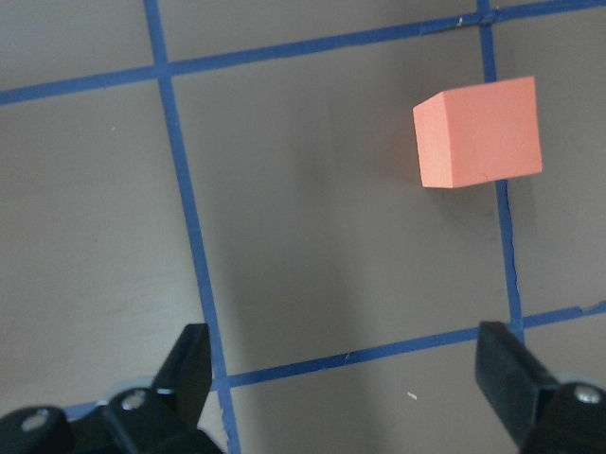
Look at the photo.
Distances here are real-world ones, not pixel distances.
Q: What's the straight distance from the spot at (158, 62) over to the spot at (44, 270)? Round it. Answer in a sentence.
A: The Euclidean distance from the spot at (158, 62) to the spot at (44, 270) measures 18 cm.
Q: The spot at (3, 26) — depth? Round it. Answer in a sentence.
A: Seen from the camera, the spot at (3, 26) lies at a depth of 31 cm.
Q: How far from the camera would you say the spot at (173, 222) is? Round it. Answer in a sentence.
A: By my estimate, the spot at (173, 222) is 33 cm from the camera.
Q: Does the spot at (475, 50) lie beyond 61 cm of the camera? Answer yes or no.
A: No
